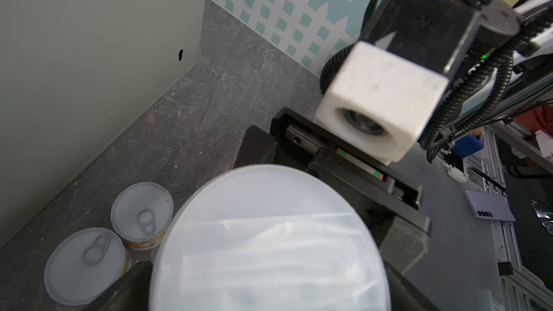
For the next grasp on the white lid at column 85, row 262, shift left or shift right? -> left
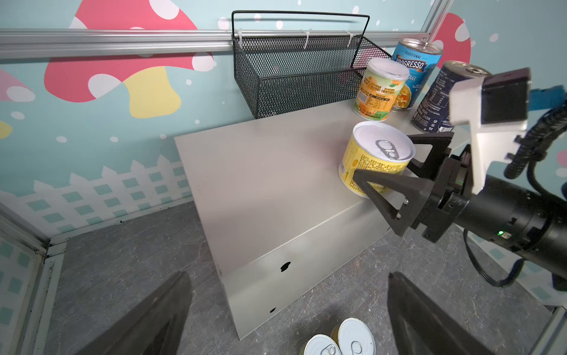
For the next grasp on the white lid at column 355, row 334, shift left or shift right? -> right
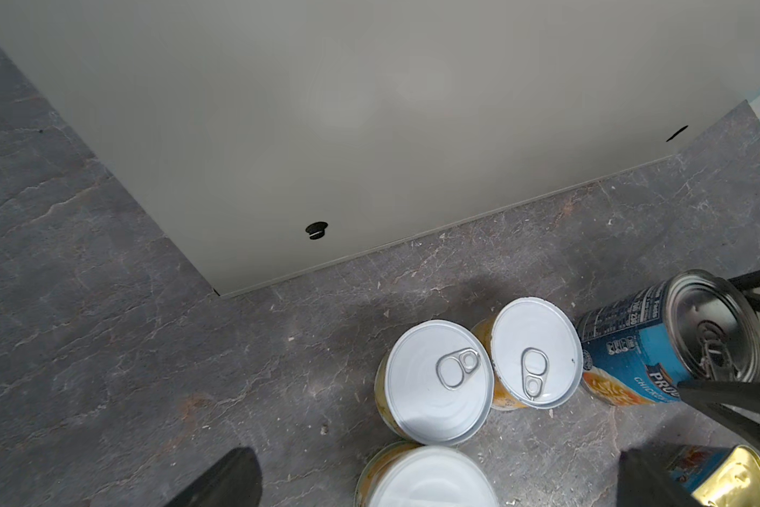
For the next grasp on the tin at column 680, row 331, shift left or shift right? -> right
